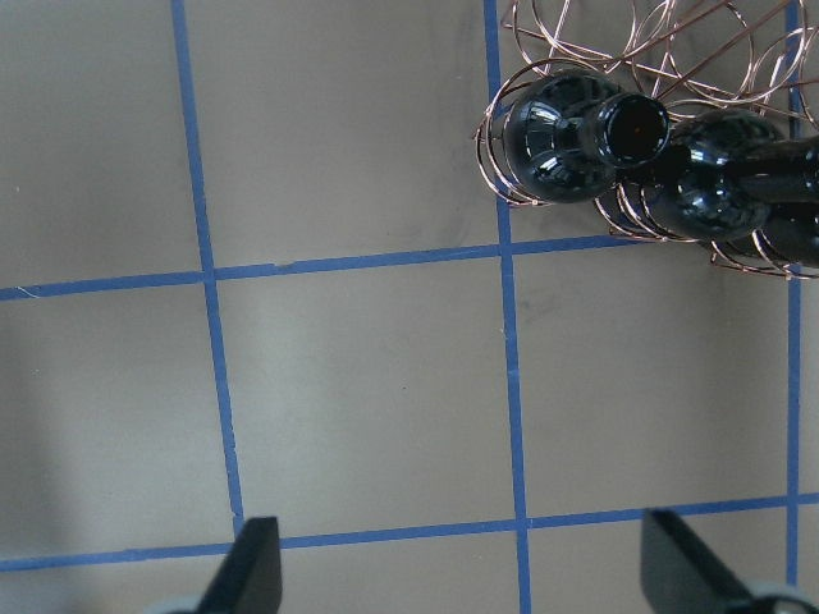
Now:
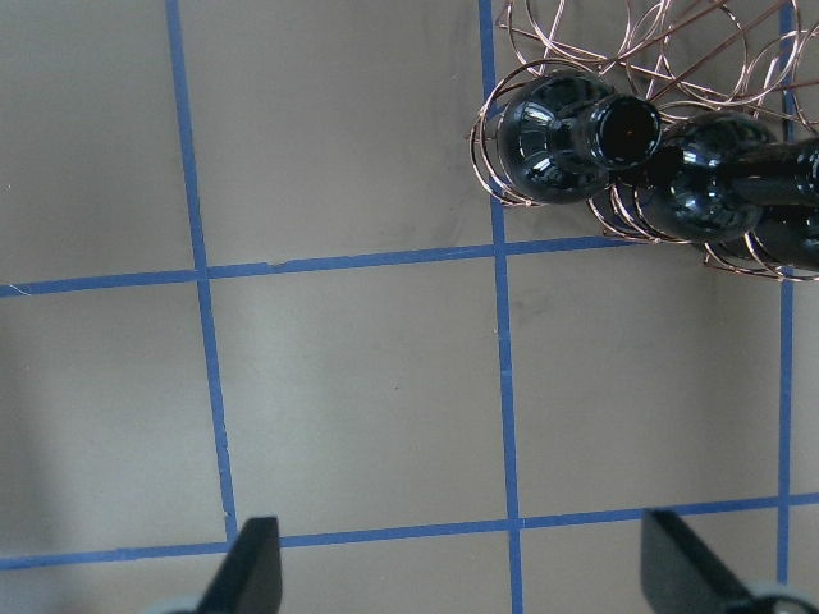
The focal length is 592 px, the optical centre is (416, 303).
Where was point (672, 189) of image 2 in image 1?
[680, 188]
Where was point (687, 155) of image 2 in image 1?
[695, 153]
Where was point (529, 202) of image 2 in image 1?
[535, 202]
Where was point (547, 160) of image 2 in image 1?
[554, 159]
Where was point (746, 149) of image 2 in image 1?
[754, 146]
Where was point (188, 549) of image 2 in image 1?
[197, 550]
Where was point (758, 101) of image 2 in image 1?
[764, 99]
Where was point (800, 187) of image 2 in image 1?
[809, 184]
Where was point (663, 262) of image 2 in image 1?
[670, 261]
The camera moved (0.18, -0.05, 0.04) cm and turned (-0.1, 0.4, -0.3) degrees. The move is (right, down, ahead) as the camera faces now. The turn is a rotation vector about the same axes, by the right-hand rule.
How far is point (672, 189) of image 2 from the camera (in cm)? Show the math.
Match in image 1: (680, 188)
Lens distortion: small
With the camera's turn undone = (680, 188) rotated by (0.1, -0.4, 0.3) degrees = (676, 189)
Shift in x = 676 − 672 = 4 px, too small to triangulate
Depth ≈ 32.2 cm
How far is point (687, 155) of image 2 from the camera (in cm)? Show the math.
Match in image 1: (695, 153)
Lens distortion: small
With the camera's turn undone = (695, 153) rotated by (0.1, -0.4, 0.3) degrees = (691, 154)
Shift in x = 691 − 687 = 4 px, too small to triangulate
Depth ≈ 31.7 cm
